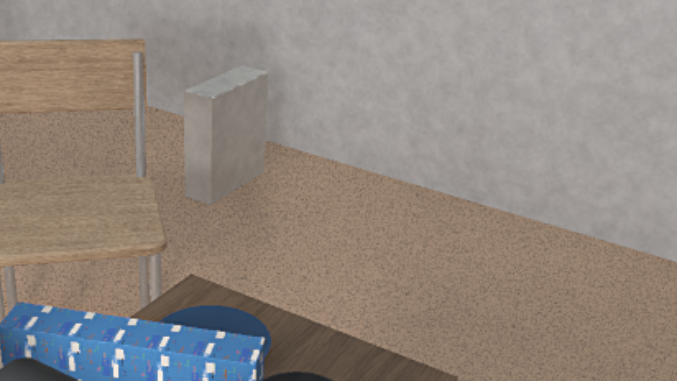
Query: Guess how far the spot at (225, 316) is from the lens. A rough figure will do.
Result: From the lens, the spot at (225, 316) is about 1.4 m away.
Query: How far is the spot at (102, 291) from where the picture was taken? A rough figure will do.
Result: Seen from the camera, the spot at (102, 291) lies at a depth of 2.7 m.
Query: Depth reading at the spot at (36, 225)? A rough figure will do.
Result: From the lens, the spot at (36, 225) is about 2.1 m away.
Query: how far apart the spot at (102, 291) and the spot at (311, 378)
A rough figure will do.
Result: The distance separating the spot at (102, 291) and the spot at (311, 378) is roughly 1.6 m.
Query: Please tell me the depth of the spot at (383, 376) as seen from the camera. A rough figure will do.
Result: The spot at (383, 376) is at a depth of 1.3 m.
Query: The spot at (115, 367) is how far from the camera? A rough figure will do.
Result: The depth of the spot at (115, 367) is 1.0 m.
Query: Give an estimate of the distance between the spot at (225, 316) and the spot at (383, 376). A rough figure will do.
Result: Taking depth into account, the spot at (225, 316) and the spot at (383, 376) are 0.3 m apart.
Query: Tell me the distance from the viewpoint to the spot at (311, 378). A rough figure will do.
Result: From the lens, the spot at (311, 378) is about 1.3 m away.
